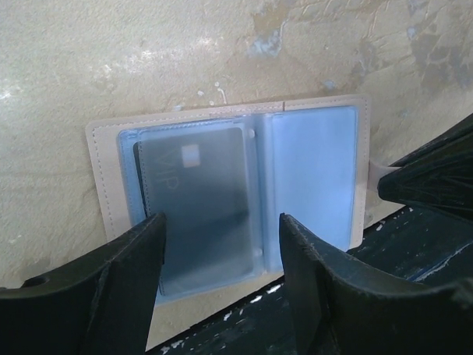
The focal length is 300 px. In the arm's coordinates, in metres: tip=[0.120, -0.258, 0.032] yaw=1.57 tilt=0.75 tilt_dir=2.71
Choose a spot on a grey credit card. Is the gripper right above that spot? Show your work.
Grey credit card: at (192, 173)
Spot straight below the gripper: (211, 211)
Offset right in the image ≈ -0.011 m
Offset up in the image ≈ 0.021 m
Image right, in the arm's axes = (cos(yaw), sin(yaw)) = (cos(1.57), sin(1.57)) = (0.001, 1.000)
Image up, in the arm's axes = (-sin(yaw), cos(yaw)) = (-1.000, 0.001)
Move = offset right × image right + offset up × image up = -0.011 × (0.001, 1.000) + 0.021 × (-1.000, 0.001) = (-0.021, -0.011) m
Goal = tip + move = (0.120, -0.258) + (-0.021, -0.011) = (0.099, -0.269) m
Length of the move = √((-0.021)² + (-0.011)²) = 0.024 m
Lined up (within 0.02 m)? 0.024 ≥ 0.02, so no
